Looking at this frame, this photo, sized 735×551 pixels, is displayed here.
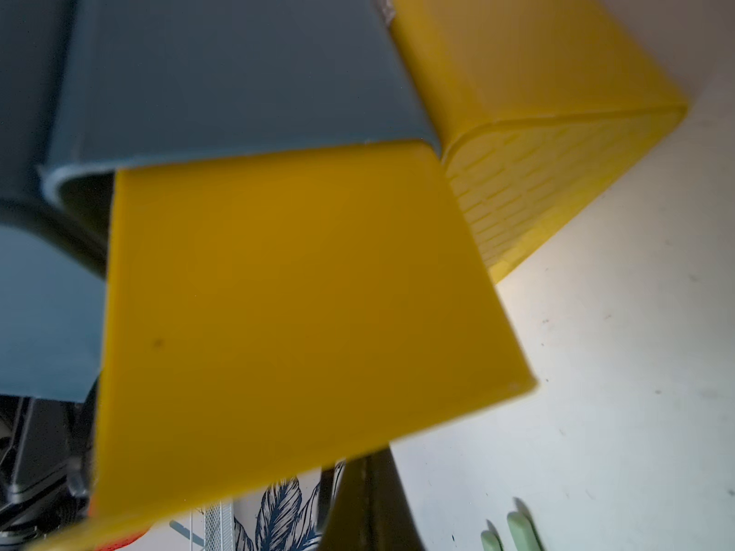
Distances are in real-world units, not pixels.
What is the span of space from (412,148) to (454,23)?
0.04 metres

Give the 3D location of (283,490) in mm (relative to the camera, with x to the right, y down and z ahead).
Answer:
(-179, 425, 660)

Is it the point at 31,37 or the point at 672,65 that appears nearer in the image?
the point at 31,37

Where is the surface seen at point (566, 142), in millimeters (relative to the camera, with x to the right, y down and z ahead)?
(50, -32, 78)

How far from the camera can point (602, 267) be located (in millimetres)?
121

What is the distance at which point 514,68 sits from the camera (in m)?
0.07

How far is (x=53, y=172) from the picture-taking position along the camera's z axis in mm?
49

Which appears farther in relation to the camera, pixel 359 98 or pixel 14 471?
pixel 14 471

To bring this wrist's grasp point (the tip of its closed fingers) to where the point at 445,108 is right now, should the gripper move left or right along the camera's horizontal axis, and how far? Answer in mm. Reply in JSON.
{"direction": "right", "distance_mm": 17}

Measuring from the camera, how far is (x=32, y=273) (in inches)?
2.44

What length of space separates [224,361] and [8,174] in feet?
0.15

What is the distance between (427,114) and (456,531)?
391 mm

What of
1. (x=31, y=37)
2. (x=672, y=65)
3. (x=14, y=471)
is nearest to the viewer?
(x=31, y=37)

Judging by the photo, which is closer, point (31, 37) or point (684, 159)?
point (31, 37)

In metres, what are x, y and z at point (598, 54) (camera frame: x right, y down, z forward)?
(0.061, -0.055, 0.082)

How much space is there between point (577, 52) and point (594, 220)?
6.3 centimetres

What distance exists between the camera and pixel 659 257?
4.01 inches

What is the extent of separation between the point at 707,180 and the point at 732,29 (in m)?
0.03

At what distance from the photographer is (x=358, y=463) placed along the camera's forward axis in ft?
0.27

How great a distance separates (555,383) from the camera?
0.509ft

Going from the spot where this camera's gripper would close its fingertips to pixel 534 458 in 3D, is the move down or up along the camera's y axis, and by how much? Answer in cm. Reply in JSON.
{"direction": "down", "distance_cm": 4.8}

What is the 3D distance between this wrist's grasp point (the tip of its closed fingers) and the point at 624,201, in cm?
11.8

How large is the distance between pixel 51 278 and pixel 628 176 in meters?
0.16

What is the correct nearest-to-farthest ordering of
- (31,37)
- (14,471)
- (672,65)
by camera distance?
(31,37), (672,65), (14,471)

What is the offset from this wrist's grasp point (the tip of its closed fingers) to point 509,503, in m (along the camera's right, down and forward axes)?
(0.098, 0.097, 0.121)

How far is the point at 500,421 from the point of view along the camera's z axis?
20.9cm

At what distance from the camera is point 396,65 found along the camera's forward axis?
7.2 centimetres
